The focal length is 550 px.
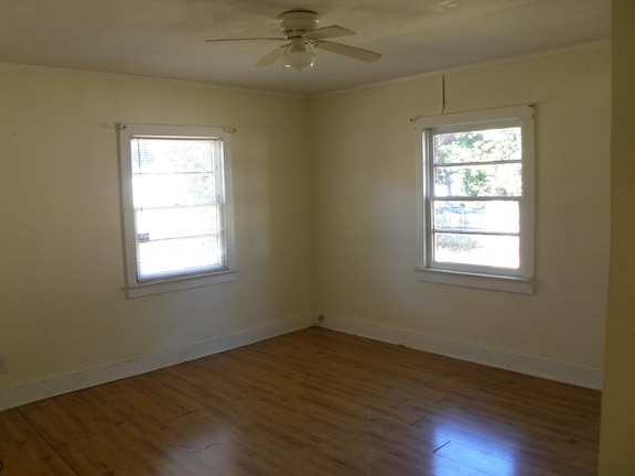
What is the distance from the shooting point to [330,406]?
395 cm

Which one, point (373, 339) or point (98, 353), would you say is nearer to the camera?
point (98, 353)

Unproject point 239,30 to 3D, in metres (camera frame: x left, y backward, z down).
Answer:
(0.47, -3.33, -1.25)

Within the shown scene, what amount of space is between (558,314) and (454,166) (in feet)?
4.98

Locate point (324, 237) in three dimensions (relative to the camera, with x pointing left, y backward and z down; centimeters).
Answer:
(-8, -604, -1)

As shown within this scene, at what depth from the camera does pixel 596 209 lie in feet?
13.4

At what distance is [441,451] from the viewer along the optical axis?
10.7 feet

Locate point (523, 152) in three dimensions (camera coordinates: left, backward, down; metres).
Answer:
(-1.64, -4.41, -0.68)

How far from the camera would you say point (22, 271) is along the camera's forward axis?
406 centimetres

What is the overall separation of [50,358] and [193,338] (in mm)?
1278

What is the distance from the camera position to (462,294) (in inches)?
193

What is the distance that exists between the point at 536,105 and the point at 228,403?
3.27 metres

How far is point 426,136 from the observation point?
5.05 metres

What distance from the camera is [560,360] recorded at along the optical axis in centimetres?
431

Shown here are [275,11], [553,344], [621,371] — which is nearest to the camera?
[621,371]

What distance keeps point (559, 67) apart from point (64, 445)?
4345 mm

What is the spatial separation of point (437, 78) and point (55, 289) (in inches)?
143

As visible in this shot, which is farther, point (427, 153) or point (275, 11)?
point (427, 153)

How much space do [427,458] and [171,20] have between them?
2881 mm

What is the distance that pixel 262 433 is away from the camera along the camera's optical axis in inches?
139

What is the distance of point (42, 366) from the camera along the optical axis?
4.18 metres

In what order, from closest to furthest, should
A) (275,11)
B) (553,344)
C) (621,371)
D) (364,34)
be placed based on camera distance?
(621,371)
(275,11)
(364,34)
(553,344)
